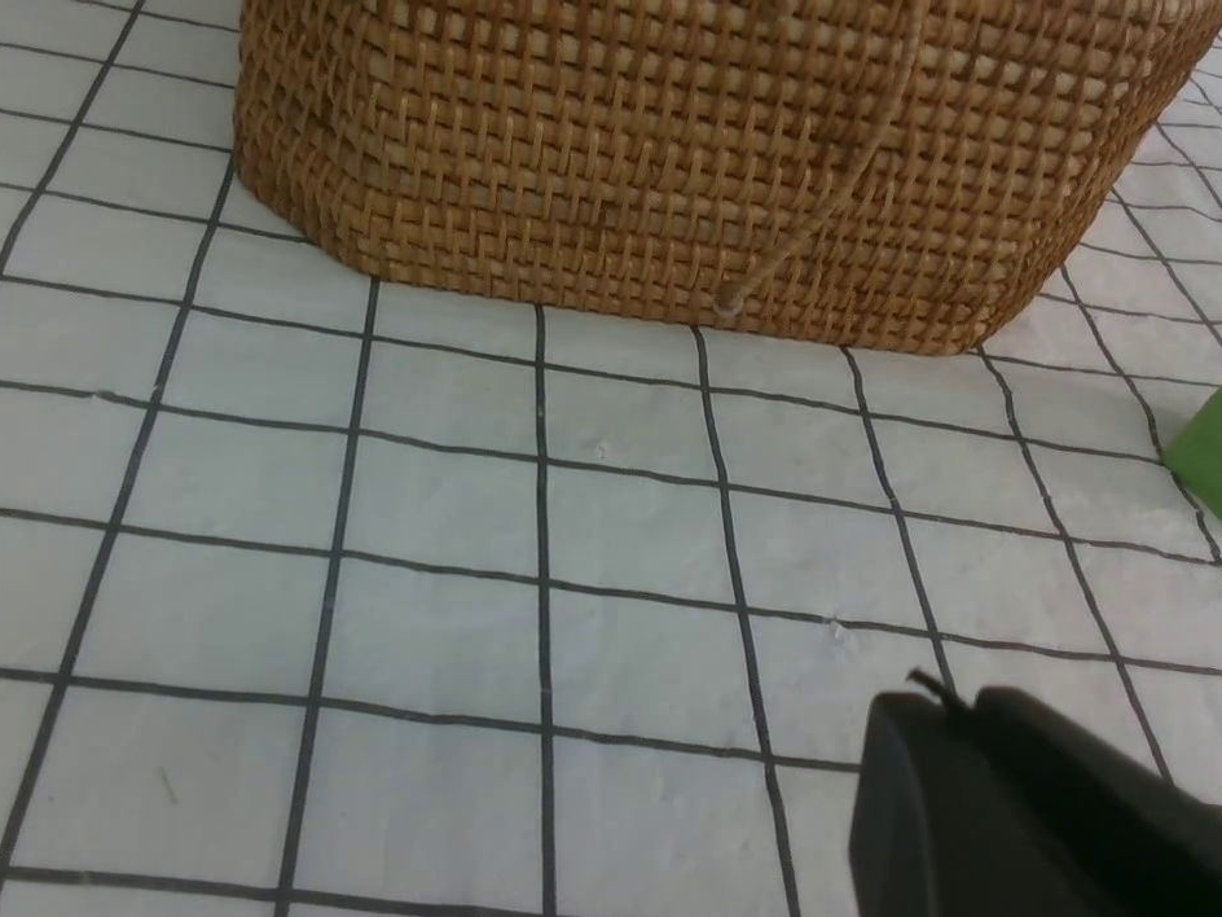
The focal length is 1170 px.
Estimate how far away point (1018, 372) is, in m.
0.36
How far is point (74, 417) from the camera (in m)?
0.27
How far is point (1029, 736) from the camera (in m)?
0.10
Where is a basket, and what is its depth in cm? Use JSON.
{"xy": [702, 144], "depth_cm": 30.6}
